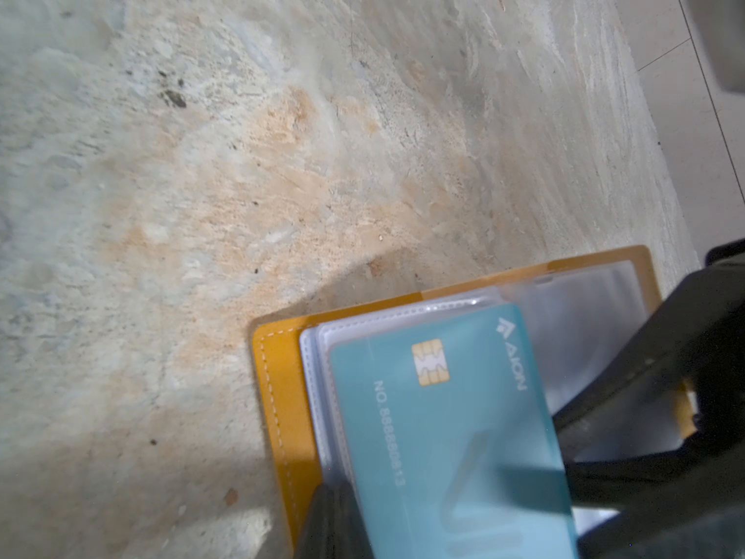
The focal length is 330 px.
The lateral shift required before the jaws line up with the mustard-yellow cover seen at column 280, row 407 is 0.014 meters left.
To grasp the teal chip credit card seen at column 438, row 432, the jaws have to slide right.
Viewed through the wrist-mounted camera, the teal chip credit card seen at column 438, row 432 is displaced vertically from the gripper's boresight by 0.021 meters up.
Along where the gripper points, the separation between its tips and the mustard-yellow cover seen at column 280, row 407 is 0.013 meters.
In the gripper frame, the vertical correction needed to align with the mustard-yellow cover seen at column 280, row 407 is 0.022 meters up.
